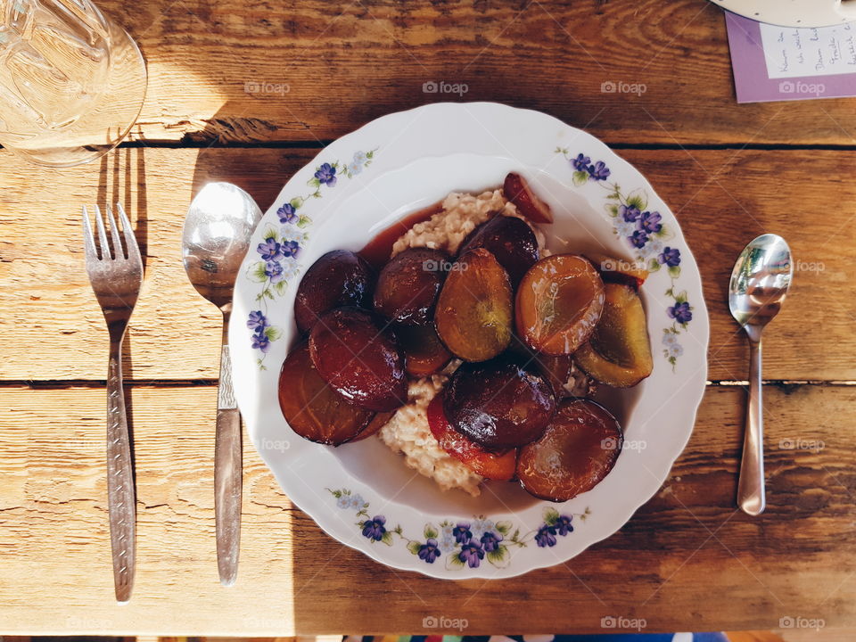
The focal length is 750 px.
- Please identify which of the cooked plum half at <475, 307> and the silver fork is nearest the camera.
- the cooked plum half
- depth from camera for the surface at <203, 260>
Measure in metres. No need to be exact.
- 0.38 m
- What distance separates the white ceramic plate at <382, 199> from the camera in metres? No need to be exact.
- 0.38 m
